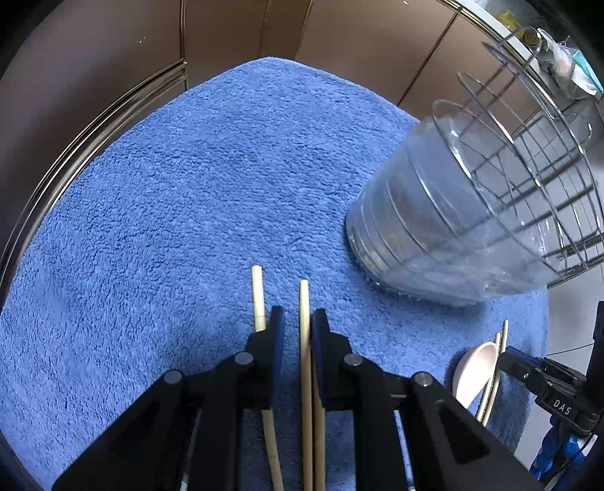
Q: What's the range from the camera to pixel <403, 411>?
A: 61mm
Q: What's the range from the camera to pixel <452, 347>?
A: 143mm
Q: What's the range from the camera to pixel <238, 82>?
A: 191mm
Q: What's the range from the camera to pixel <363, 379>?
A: 67mm
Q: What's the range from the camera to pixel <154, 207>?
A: 129mm
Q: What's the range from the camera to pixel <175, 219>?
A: 130mm
